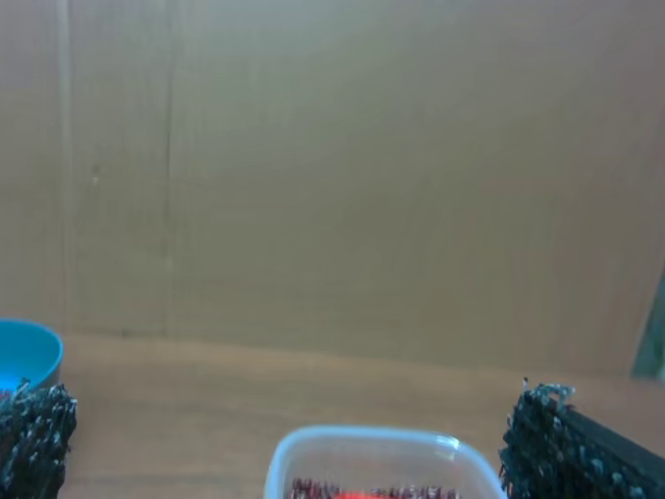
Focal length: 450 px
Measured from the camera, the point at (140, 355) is 22.4 inches away.
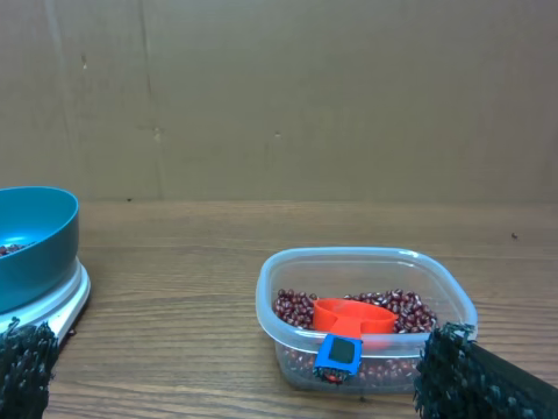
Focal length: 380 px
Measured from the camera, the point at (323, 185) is 24.6 inches away.
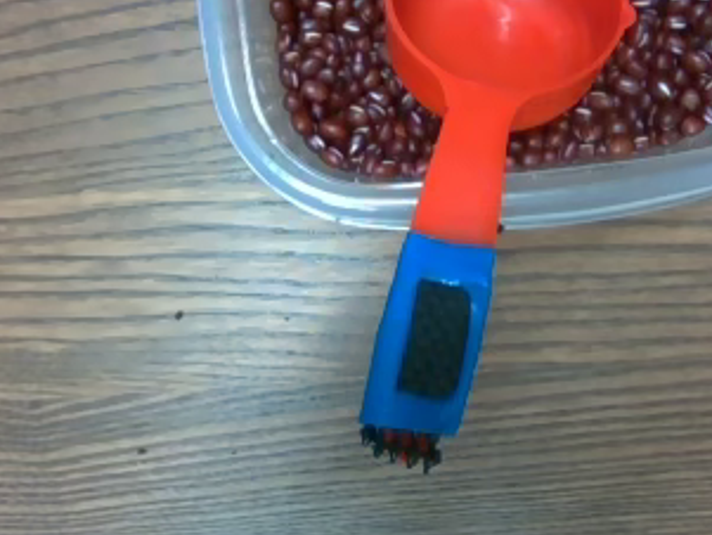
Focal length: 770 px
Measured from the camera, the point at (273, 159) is 7.5 inches away.
